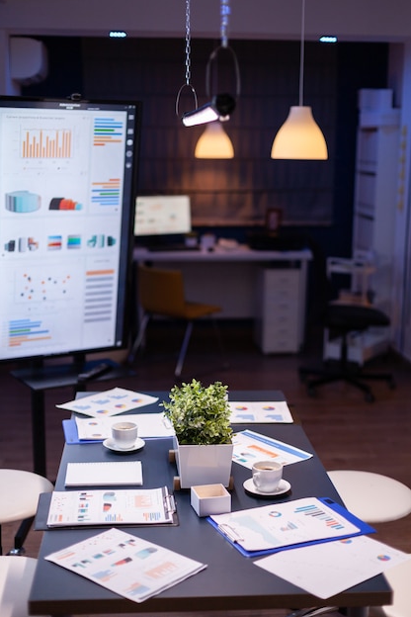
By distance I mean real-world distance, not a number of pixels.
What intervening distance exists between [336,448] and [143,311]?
2689mm

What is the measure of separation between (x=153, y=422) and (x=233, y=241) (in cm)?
469

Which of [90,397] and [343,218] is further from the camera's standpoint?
[343,218]

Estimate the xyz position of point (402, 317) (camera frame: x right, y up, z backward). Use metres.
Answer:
(1.62, -0.08, -7.06)

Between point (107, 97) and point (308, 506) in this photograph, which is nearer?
point (308, 506)

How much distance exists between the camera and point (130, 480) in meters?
2.49

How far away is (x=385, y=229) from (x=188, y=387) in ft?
17.1

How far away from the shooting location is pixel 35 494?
9.98 ft

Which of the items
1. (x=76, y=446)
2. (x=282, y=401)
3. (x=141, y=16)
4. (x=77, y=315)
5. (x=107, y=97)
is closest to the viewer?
(x=76, y=446)

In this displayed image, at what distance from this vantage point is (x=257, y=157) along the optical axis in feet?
26.1

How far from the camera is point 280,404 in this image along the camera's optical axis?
3240 mm

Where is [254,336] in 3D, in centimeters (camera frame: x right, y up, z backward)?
(45, -26, -781)

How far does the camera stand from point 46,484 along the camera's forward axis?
10.4ft

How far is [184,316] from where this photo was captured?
6437 mm

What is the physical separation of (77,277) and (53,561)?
2.00 metres

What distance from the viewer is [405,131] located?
22.8 ft

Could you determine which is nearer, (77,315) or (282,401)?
(282,401)

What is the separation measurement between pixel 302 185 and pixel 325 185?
0.71ft

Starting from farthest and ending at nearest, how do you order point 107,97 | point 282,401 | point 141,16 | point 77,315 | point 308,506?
point 107,97 > point 141,16 > point 77,315 > point 282,401 > point 308,506

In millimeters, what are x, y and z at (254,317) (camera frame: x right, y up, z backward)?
(447, -86, -7828)

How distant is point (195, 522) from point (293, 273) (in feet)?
16.6

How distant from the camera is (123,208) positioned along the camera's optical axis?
3863 mm

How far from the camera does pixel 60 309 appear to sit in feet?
12.7
